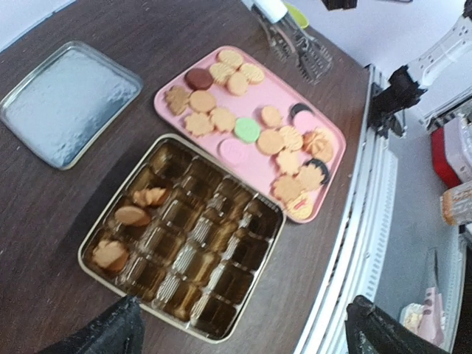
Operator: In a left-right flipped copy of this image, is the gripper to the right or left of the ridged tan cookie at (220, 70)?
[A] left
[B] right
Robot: [A] left
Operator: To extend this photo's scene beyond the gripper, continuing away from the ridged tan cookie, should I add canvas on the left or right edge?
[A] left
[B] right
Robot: [B] right
